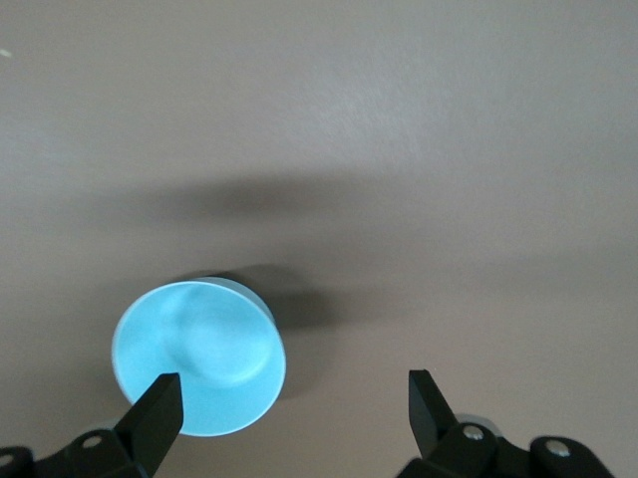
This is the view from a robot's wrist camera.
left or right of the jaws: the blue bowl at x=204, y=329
That's left.
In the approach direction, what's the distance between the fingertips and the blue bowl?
5.8 inches forward.
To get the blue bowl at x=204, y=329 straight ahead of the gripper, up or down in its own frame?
Move down.
